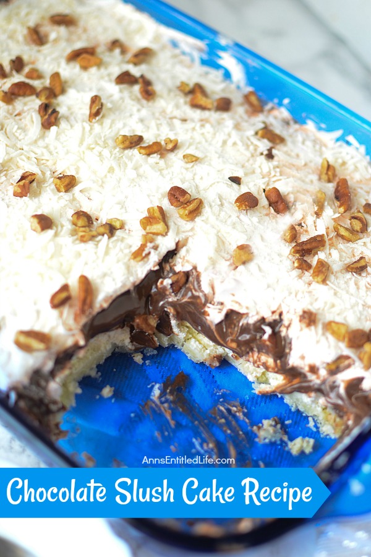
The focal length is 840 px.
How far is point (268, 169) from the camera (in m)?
0.386
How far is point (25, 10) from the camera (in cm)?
43.8
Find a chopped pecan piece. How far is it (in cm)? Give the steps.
Pixel: (84, 296)
Edge pixels: (84, 275), (84, 315)
Size in pixels = 315 - 275 = 40 px
Actual size ≈ 1.6 cm
Distance = focal length * actual size / size in pixels = 840 * 1.6 / 40 = 33.6 cm
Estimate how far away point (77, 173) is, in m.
0.373
